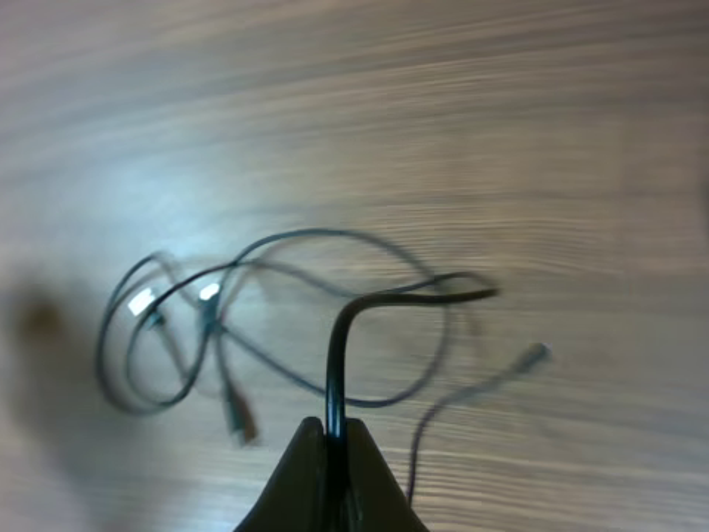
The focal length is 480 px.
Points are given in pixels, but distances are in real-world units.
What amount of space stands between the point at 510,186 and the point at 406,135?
0.081 meters

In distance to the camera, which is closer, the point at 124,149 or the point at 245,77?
the point at 245,77

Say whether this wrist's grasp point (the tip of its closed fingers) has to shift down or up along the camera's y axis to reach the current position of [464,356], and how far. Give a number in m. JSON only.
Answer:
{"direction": "down", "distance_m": 0.026}

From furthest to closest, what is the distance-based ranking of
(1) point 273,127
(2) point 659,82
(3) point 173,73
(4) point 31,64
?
1. (4) point 31,64
2. (3) point 173,73
3. (1) point 273,127
4. (2) point 659,82

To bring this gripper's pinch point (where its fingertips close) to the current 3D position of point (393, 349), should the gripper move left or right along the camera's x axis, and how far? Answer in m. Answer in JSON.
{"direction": "right", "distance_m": 0.031}

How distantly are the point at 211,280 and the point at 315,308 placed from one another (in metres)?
0.090

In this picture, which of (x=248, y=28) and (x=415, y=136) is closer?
(x=415, y=136)

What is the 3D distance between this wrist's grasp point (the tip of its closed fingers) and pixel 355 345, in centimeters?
25.1

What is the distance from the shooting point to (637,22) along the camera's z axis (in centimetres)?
30.9

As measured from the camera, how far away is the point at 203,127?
0.390 meters

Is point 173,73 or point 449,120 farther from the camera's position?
point 173,73

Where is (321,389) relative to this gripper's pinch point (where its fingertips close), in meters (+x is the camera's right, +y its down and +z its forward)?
(-0.020, 0.055, 0.255)

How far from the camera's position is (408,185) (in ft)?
1.121

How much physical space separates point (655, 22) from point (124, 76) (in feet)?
1.340

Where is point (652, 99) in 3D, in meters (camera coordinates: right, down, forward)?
(0.186, -0.104, 0.305)

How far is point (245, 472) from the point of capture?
0.361 m

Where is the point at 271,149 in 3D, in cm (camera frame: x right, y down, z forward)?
(-6.5, -9.1, 37.2)

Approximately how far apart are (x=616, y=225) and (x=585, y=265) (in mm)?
31

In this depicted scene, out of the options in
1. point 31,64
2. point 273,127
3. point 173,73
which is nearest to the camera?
point 273,127

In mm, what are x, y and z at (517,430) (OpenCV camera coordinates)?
(105, 106, 313)

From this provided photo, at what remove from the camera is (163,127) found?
40.0 centimetres

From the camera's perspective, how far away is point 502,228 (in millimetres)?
323

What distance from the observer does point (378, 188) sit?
347 millimetres

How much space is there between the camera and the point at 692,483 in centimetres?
28.6

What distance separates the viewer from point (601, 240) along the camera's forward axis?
307 mm

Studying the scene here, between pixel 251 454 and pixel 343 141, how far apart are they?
0.807 ft

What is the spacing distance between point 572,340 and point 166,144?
0.345 m
